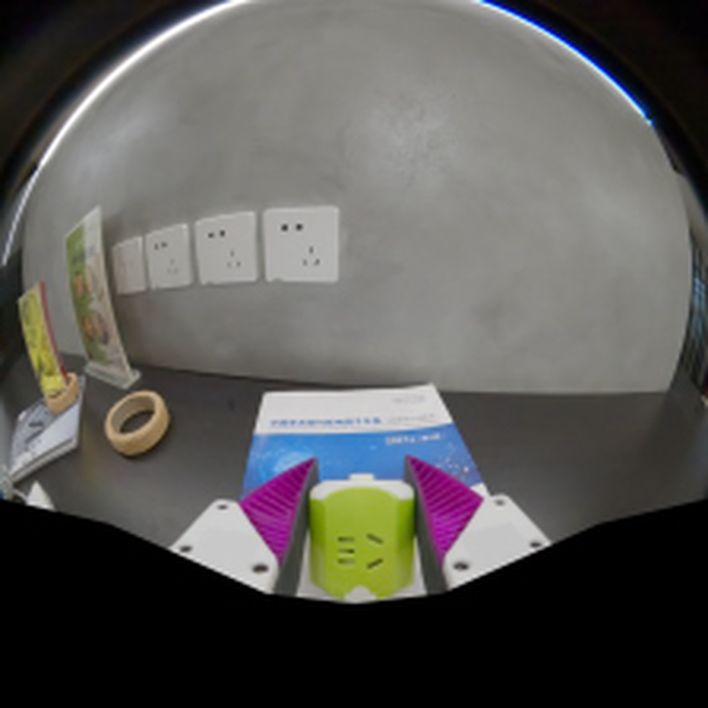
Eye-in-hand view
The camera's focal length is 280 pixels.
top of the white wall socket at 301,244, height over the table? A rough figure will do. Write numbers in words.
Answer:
twenty-three centimetres
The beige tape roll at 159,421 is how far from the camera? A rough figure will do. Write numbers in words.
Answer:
twenty-six centimetres
